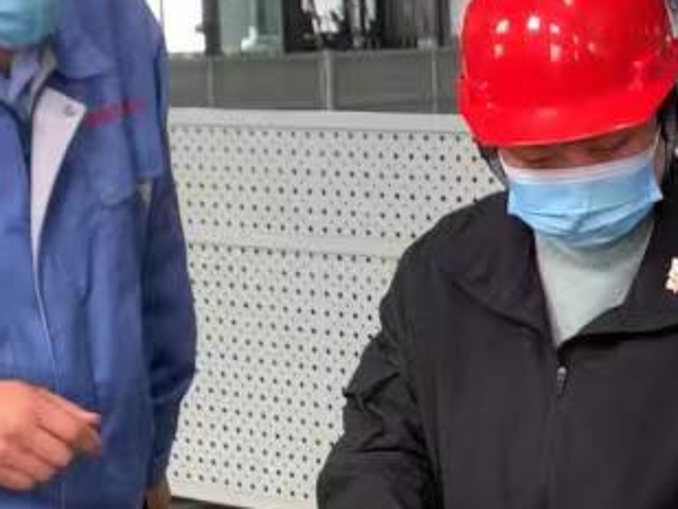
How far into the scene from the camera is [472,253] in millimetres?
1779

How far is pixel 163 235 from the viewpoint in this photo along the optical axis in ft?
7.42

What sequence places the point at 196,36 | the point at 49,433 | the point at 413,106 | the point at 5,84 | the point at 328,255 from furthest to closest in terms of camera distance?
1. the point at 196,36
2. the point at 413,106
3. the point at 328,255
4. the point at 5,84
5. the point at 49,433

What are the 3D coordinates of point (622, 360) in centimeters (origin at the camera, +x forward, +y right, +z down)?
(167, 27, 10)

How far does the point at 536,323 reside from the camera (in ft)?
5.61

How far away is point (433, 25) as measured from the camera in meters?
15.4

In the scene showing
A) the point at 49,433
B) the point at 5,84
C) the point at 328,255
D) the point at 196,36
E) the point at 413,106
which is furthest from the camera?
the point at 196,36

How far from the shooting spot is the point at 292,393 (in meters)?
5.03

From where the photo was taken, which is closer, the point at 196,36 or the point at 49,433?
the point at 49,433

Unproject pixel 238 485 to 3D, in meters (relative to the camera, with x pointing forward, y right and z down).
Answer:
(5.23, -0.30, 0.69)

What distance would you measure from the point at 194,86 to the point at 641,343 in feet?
24.9

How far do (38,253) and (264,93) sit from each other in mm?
7152

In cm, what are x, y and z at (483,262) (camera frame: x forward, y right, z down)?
(177, 15, 1)

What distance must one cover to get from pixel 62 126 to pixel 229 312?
3.12 metres

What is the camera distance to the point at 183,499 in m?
5.76

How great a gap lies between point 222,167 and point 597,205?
342cm

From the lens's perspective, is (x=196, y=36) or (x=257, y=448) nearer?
(x=257, y=448)

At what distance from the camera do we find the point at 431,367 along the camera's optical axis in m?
1.77

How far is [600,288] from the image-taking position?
1763 mm

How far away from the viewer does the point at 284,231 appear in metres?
4.95

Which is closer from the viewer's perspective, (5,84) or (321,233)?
(5,84)

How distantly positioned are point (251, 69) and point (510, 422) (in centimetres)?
737

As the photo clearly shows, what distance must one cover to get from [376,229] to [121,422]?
9.03ft
